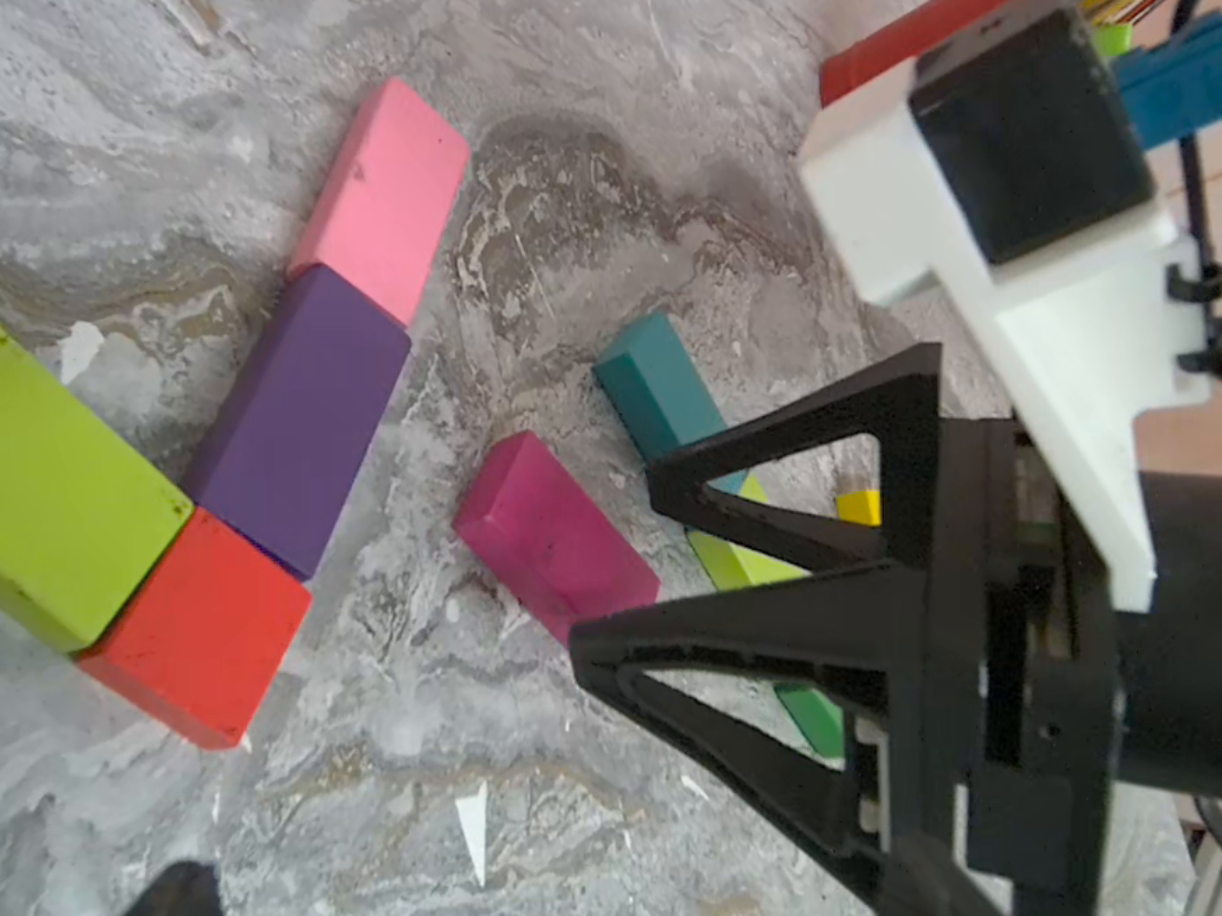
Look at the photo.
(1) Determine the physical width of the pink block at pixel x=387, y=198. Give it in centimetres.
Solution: 3.1
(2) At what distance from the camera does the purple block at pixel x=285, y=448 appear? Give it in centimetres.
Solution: 19.2
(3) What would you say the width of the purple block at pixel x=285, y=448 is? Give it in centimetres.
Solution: 3.0
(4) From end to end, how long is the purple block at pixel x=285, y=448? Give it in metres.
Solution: 0.057
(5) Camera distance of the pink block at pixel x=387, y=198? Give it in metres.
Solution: 0.230
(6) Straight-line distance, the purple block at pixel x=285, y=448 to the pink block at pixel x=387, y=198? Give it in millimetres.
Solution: 67
